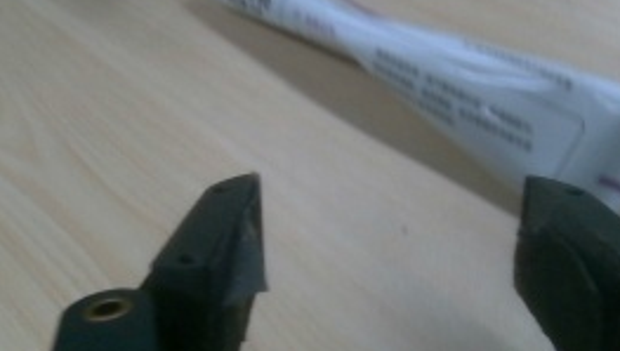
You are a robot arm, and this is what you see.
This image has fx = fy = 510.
What's the distance to the spot at <225, 243> from the camera position? A rough figure will do. Answer: Its depth is about 8 centimetres.
Quick check: how far is the spot at <225, 243> from the spot at <203, 175>? A rough figure will do. Answer: approx 11 centimetres
How far from the camera would you say the white toothpaste tube at <434, 71> is? A rough figure will do. Answer: Its depth is about 15 centimetres.
In this photo, does the spot at <498, 347> lie less than 7.3 centimetres from the point the shot was taken from? Answer: No.
Please report the distance between the lens and the spot at <102, 215>. A rough figure will do. Answer: That's 18 centimetres.
How far does the spot at <418, 213> lie from the point of view of this shot? A rough figure will do. Answer: Roughly 16 centimetres from the viewpoint.
If I'm looking through this camera, how far away is the spot at <434, 257>? A rough figure will do. Answer: 15 centimetres from the camera.
